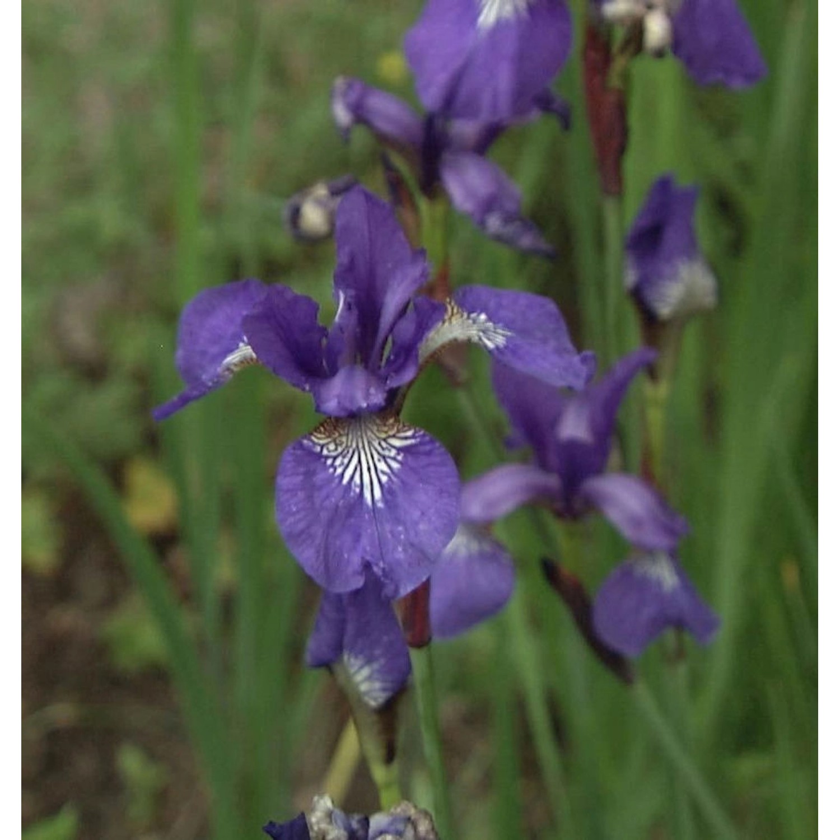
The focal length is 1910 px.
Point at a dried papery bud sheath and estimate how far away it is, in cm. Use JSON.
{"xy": [605, 108], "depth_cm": 45.3}
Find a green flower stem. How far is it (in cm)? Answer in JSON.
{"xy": [612, 275], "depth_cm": 46.8}
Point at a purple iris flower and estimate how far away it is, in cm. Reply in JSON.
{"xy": [363, 392], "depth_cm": 36.4}
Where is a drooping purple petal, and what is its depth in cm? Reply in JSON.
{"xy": [367, 503], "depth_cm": 35.3}
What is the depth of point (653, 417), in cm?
49.0
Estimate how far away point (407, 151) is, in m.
0.480
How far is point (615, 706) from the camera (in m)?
0.631
